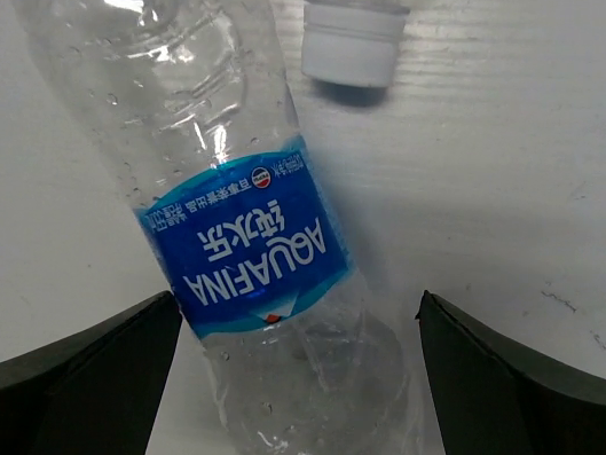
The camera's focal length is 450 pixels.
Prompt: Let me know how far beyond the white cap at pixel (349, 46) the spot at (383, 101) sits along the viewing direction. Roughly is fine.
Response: 29 millimetres

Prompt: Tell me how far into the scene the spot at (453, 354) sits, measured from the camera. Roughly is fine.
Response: 110 millimetres

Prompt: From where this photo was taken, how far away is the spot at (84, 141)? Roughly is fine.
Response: 175 millimetres

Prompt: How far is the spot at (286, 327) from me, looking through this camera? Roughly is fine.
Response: 129 millimetres

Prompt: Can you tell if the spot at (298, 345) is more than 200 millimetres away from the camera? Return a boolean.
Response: false

